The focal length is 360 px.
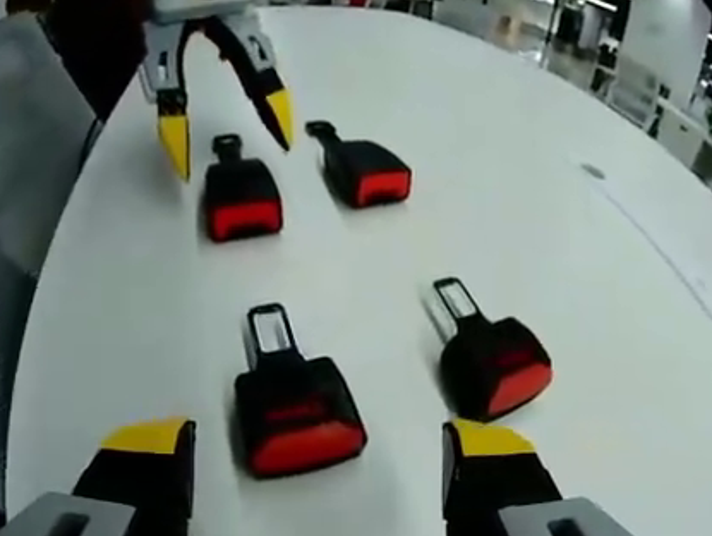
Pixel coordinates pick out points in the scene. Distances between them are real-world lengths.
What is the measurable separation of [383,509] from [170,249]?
20.5 centimetres

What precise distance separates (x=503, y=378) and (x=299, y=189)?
0.211m

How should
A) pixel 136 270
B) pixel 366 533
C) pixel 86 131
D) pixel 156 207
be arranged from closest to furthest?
pixel 366 533 < pixel 136 270 < pixel 156 207 < pixel 86 131

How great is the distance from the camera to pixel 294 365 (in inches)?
6.26

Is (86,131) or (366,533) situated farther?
(86,131)

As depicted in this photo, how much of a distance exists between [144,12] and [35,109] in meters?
0.191

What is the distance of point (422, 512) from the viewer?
139 millimetres

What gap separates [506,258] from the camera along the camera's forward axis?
0.876 ft

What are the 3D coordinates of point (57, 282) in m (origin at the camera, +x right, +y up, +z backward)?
(-0.202, -0.013, -0.188)

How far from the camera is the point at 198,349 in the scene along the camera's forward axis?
7.07 inches

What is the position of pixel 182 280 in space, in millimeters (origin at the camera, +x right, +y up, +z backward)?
(-107, -9, -209)

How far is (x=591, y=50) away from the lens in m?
3.767

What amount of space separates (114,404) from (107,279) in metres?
0.092

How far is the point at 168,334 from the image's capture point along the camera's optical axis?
0.598 ft

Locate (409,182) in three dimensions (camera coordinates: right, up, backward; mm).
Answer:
(43, 66, -279)

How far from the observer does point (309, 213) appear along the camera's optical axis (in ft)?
0.884

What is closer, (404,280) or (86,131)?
(404,280)

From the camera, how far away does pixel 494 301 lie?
0.770 feet

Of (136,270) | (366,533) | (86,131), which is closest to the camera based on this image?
(366,533)

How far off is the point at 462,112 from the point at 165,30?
1.330 feet

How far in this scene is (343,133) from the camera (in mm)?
373

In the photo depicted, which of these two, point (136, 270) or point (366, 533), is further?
point (136, 270)

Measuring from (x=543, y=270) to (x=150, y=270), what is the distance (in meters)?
0.287
